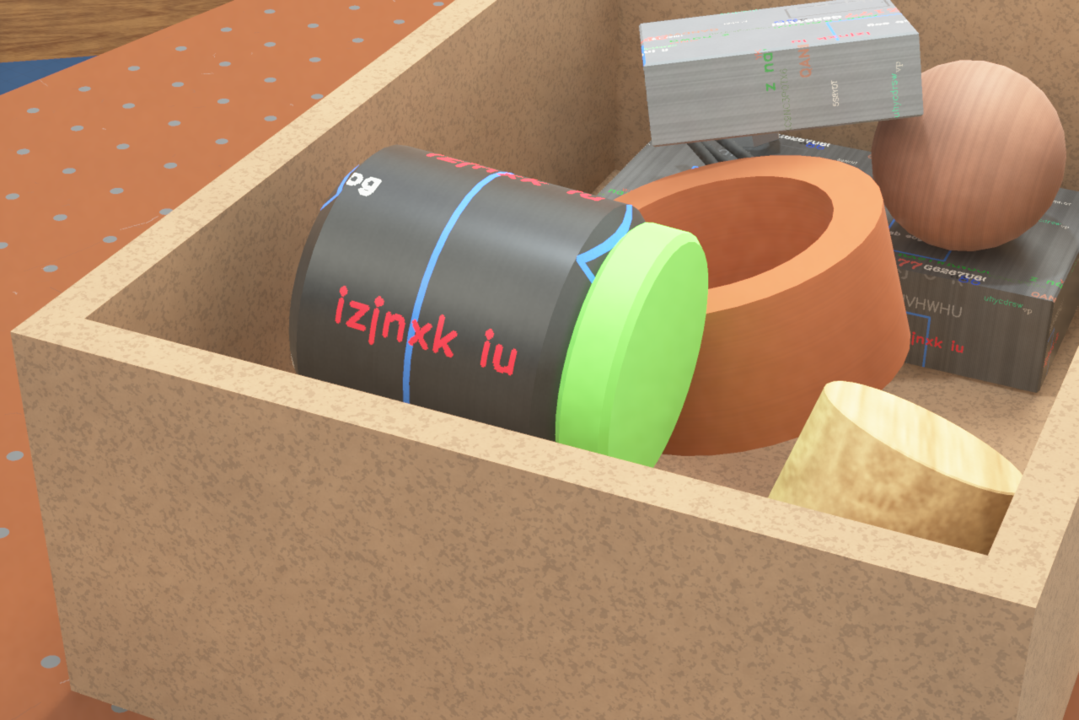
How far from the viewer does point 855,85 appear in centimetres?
63.1

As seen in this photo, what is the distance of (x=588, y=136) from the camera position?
31.18 inches

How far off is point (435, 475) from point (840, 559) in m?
0.098

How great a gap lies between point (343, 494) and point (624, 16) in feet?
1.235

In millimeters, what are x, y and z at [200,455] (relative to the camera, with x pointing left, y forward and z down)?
(85, 481, 24)

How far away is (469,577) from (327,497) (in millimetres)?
40

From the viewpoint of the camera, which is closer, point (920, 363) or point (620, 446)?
point (620, 446)

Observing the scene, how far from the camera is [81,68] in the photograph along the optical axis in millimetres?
927

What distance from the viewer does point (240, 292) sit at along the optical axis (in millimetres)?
564

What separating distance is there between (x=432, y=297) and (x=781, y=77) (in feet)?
0.606

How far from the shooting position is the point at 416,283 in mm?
502

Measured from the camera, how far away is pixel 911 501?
0.470 metres

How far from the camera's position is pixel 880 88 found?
0.631m

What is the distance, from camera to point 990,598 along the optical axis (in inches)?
15.75

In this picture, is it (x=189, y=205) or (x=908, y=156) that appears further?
(x=908, y=156)

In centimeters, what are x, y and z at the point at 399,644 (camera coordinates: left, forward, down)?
(3.5, 48.4, 7.1)

